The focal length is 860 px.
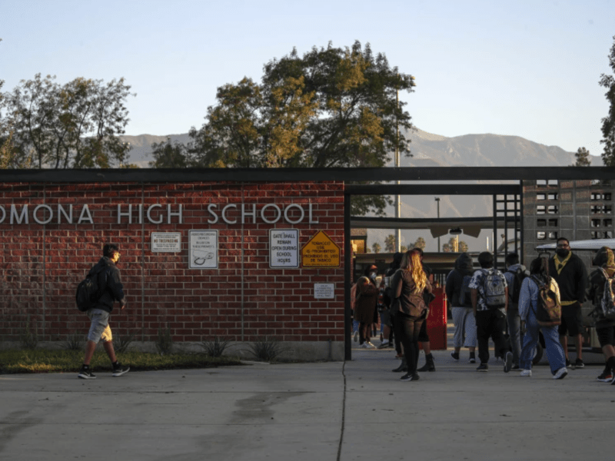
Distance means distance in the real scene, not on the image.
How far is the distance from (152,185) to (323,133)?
32.0 metres

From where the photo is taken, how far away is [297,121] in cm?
4206

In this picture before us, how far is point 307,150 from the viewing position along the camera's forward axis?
4550 cm

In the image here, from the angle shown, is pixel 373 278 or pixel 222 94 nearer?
pixel 373 278

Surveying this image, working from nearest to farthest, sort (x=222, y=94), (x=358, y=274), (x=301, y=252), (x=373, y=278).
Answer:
(x=301, y=252)
(x=373, y=278)
(x=358, y=274)
(x=222, y=94)

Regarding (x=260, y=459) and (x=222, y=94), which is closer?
(x=260, y=459)

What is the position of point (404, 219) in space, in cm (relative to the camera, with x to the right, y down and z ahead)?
(373, -43, 3309)

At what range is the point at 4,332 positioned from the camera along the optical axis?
14.0 metres

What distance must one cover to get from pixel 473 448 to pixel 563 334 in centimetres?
574

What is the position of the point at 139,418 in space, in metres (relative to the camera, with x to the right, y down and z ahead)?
(-1.63, 1.82, 8.32)

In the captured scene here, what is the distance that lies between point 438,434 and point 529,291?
4.47m

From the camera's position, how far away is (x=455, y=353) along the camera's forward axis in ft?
47.0

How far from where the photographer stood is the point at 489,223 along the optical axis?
32.8 m

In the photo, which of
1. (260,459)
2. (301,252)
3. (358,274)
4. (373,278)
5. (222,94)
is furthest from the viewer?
(222,94)

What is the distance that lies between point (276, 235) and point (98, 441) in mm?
6944

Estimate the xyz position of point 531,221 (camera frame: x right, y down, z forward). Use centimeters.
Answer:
(377, -15, 1452)

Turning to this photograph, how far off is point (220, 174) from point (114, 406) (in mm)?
5625

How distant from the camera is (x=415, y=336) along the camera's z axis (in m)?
11.3

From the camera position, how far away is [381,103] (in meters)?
46.0

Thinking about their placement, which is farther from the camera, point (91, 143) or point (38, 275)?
point (91, 143)

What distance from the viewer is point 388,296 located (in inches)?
572

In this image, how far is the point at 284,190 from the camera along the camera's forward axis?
1394 centimetres

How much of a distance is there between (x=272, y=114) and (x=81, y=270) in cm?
2937
